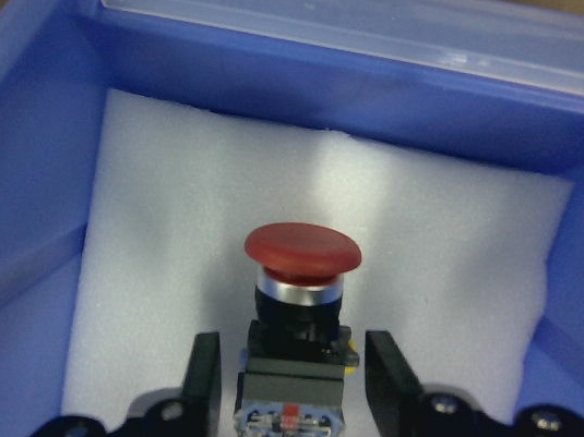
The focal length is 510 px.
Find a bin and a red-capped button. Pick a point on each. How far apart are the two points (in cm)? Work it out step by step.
Bin: at (454, 74), depth ≈ 14.7 cm
Red-capped button: at (304, 254), depth ≈ 15.9 cm
Offset across the image ≈ 6.9 cm
Depth offset = 15.9 - 14.7 = 1.2 cm
Total distance = √(offset across the image² + depth offset²) = √(6.9² + 1.2²) = 7.0 cm
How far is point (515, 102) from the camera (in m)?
0.150
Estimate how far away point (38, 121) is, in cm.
14.2
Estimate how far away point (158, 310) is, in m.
0.198
